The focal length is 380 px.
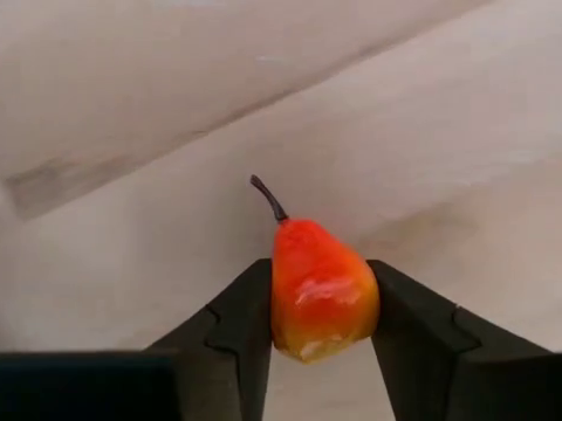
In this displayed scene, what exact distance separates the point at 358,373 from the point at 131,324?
3.14 inches

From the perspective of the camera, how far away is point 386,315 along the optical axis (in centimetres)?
8.6

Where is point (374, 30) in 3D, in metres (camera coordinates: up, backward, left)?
(0.051, -0.108, -0.027)

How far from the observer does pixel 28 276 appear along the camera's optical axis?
12.3cm

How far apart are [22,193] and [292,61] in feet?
0.299

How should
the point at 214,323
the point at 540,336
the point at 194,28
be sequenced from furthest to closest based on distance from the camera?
the point at 540,336 → the point at 194,28 → the point at 214,323

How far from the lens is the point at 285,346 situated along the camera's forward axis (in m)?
0.086

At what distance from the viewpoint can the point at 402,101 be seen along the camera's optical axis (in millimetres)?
112

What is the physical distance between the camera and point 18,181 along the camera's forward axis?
0.116 metres

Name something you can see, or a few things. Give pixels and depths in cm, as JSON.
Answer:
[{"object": "small orange-red fruit", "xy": [317, 287], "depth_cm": 8.4}]

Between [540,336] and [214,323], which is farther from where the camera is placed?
[540,336]

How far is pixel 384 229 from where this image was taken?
4.75 inches

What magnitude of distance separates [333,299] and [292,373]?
6.1 centimetres

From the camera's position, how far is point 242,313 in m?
0.071

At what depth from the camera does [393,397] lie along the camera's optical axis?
0.084m

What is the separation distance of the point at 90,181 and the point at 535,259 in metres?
0.145

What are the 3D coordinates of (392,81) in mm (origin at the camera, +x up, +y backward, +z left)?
(38, -111, -33)

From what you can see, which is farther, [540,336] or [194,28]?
[540,336]
